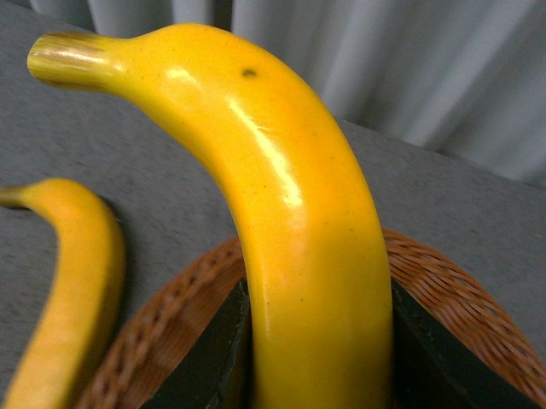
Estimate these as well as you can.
(1) Depth reading at the loose banana @ (x=72, y=281) (centimetres)?
Solution: 21.0
(2) Give the range difference of pixel (x=139, y=155) relative to pixel (x=239, y=118). [centimetres]
Solution: 24.3
(3) Judge whether the yellow banana @ (x=290, y=221) lies more than 3.2 cm away from the camera. Write 1 for yes and 0 for no.
Solution: 1
(4) Pixel (x=13, y=54) — depth (centimetres)?
Solution: 36.9
(5) Next: pixel (x=30, y=58) or pixel (x=362, y=76), which is closer to the camera?
Solution: pixel (x=30, y=58)
